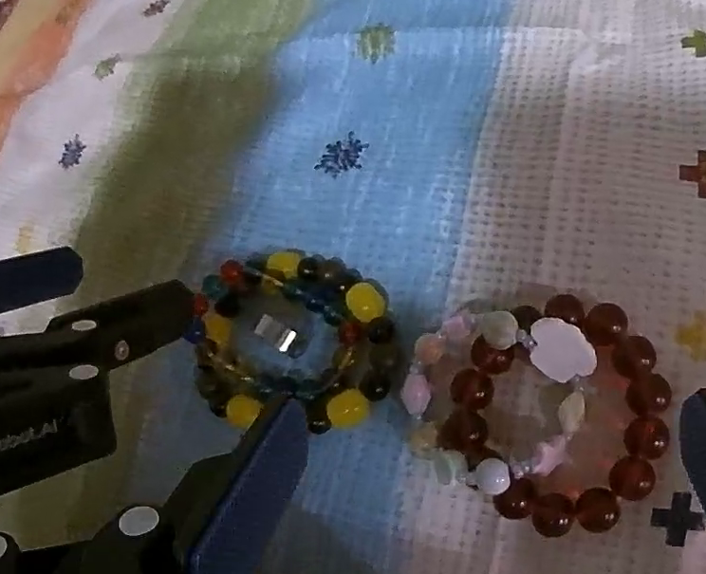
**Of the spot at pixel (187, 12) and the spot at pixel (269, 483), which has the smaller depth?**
Closer: the spot at pixel (269, 483)

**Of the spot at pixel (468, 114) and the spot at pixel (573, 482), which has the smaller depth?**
Closer: the spot at pixel (573, 482)

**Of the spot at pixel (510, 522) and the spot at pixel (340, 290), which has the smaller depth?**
Closer: the spot at pixel (510, 522)

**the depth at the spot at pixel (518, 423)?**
Around 0.171 meters.

